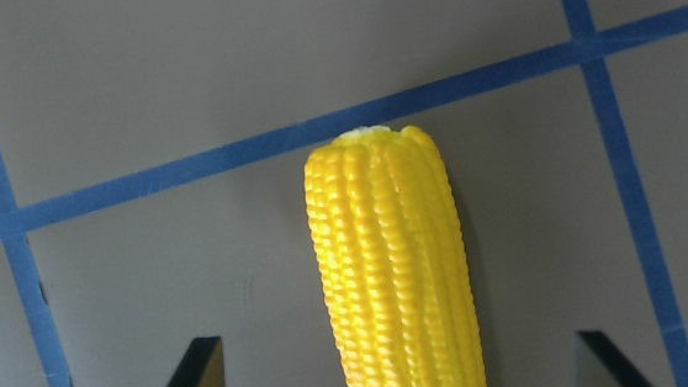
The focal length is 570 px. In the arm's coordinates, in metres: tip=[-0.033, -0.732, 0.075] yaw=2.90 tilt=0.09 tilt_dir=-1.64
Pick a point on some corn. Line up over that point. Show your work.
Corn: pixel (400, 277)
Going straight down, the gripper lands at: (387, 317)
Gap right in the picture ≈ 0.004 m
Gap up in the picture ≈ 0.013 m
Picture right, in the arm's axes = (cos(yaw), sin(yaw)) = (cos(2.90), sin(2.90)) = (-0.971, 0.239)
Picture up, in the arm's axes = (-sin(yaw), cos(yaw)) = (-0.239, -0.971)
Move = gap right × picture right + gap up × picture up = 0.004 × (-0.971, 0.239) + 0.013 × (-0.239, -0.971) = (-0.007, -0.012) m
Target = tip + move = (-0.033, -0.732) + (-0.007, -0.012) = (-0.040, -0.744) m
Length of the move = √((-0.007)² + (-0.012)²) = 0.014 m
Already lined up (within 0.02 m)? 0.014 < 0.02, so yes
